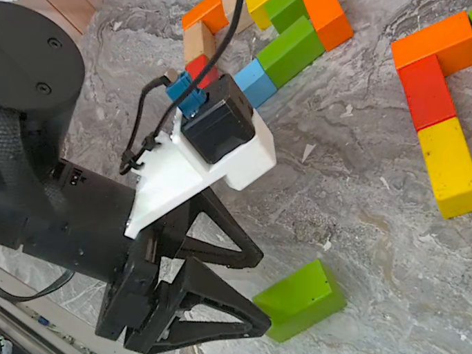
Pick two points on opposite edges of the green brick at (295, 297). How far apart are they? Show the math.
True size ≈ 3.8 cm
Endpoints: (285, 279), (312, 325)
Size in the image = √((312 − 285)² + (325 − 279)²) = 53 px
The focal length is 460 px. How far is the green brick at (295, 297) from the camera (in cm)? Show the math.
Depth = focal length × true size / size in the image = 460 × 3.8 / 53 = 33.0 cm
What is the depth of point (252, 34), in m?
0.552
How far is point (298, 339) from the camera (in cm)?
35.9
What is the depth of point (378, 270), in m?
0.347
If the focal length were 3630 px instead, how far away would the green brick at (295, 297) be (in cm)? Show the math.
Depth = focal length × true size / size in the image = 3630 × 3.8 / 53 = 260.3 cm
